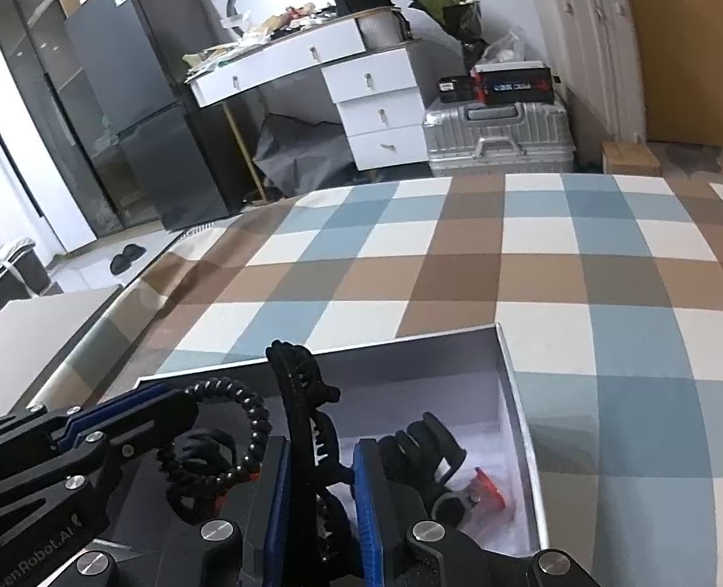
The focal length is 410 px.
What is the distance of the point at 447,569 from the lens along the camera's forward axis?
0.06 m

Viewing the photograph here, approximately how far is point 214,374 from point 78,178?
2.76m

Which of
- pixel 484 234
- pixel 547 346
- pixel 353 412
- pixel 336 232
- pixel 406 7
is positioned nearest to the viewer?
pixel 353 412

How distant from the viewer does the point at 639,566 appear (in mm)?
113

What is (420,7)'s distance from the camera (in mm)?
1373

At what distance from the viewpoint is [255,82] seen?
1.51 metres

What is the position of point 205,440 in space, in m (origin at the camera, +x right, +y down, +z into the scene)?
(-0.072, 0.068, 0.174)

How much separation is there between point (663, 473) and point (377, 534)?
0.520 feet

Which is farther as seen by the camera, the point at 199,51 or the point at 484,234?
the point at 199,51

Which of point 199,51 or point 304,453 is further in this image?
point 199,51

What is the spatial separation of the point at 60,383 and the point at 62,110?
2.48 metres

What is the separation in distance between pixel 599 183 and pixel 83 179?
277.2 cm

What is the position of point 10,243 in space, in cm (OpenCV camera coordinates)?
(-148.1, -27.3, 129.4)

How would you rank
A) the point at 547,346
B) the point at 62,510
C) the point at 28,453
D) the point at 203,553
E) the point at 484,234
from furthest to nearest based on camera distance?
the point at 484,234 → the point at 547,346 → the point at 28,453 → the point at 62,510 → the point at 203,553

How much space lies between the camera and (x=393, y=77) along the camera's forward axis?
137.6 cm

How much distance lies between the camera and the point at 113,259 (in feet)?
6.60

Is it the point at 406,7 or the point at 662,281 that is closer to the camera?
the point at 662,281

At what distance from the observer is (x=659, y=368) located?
0.619ft

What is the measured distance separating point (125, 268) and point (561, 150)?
207.2 cm

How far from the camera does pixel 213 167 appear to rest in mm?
1831

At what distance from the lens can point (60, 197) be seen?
228.2 centimetres

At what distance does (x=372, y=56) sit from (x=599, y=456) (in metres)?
1.51

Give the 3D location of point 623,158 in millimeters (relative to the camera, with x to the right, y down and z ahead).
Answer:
(802, -431, 1035)
